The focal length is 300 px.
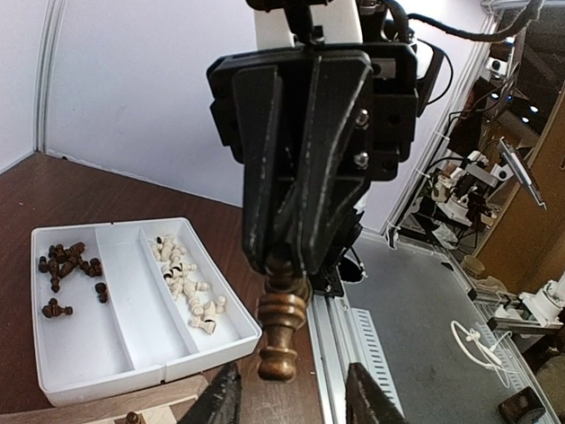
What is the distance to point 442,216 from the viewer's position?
122.6 centimetres

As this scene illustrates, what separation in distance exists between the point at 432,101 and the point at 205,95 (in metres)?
0.532

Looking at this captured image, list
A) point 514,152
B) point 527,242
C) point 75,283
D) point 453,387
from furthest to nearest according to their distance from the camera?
point 527,242, point 514,152, point 453,387, point 75,283

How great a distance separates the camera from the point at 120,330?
30.3 centimetres

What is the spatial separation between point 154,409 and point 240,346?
5.20 inches

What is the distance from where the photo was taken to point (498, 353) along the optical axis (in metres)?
0.511

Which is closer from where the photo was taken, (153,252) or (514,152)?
(153,252)

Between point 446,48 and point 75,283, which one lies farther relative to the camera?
point 446,48

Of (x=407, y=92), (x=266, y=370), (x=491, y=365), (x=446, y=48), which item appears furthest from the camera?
(x=446, y=48)

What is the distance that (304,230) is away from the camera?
86 millimetres

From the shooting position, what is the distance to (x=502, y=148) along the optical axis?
0.574 metres

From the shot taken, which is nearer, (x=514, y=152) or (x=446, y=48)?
(x=514, y=152)

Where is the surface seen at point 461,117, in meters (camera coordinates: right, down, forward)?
(0.455, -0.246, 0.656)

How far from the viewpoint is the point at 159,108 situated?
648mm

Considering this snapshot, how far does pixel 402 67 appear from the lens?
0.120 metres

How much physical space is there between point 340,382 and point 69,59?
0.895m

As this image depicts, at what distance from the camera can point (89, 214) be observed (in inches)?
19.49

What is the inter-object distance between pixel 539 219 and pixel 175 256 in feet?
9.126

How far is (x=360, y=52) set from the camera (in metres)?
0.110

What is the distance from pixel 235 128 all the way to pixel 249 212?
0.233 feet

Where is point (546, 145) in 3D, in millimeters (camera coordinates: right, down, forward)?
(2276, -601, 1883)

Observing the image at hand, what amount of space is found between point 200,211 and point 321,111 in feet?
1.882

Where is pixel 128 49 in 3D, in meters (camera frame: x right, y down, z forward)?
(-0.358, -0.377, 0.575)
